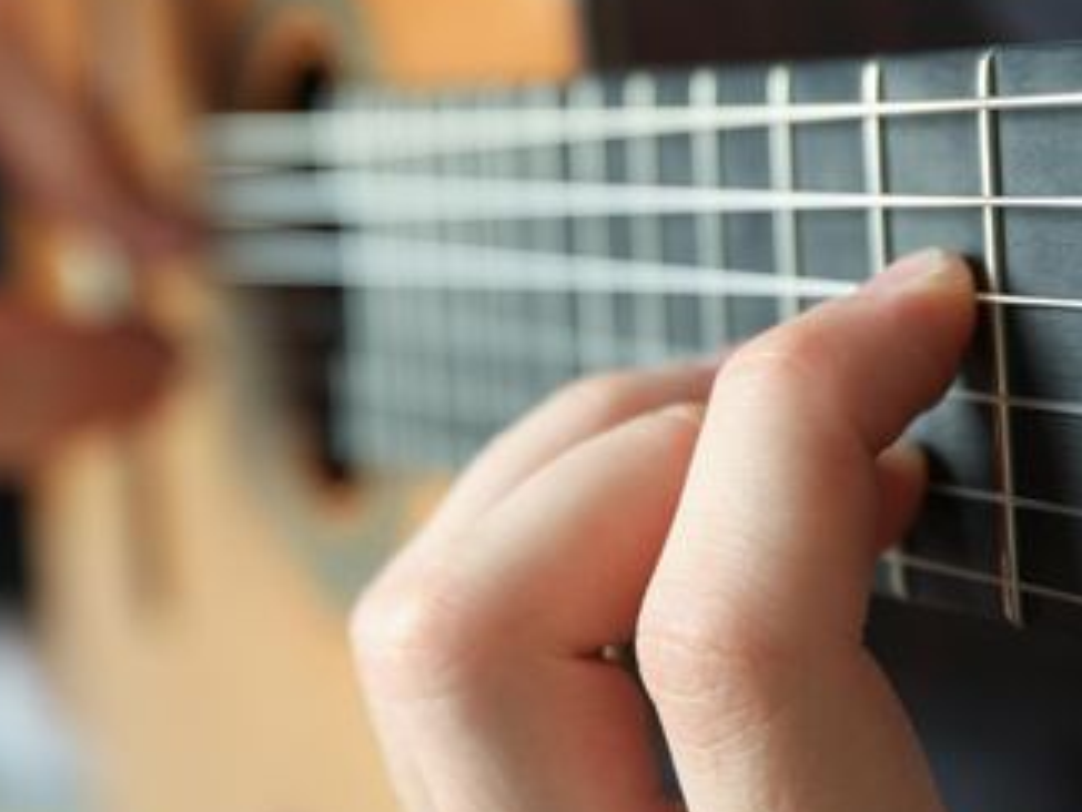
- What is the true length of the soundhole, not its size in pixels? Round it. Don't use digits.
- three inches
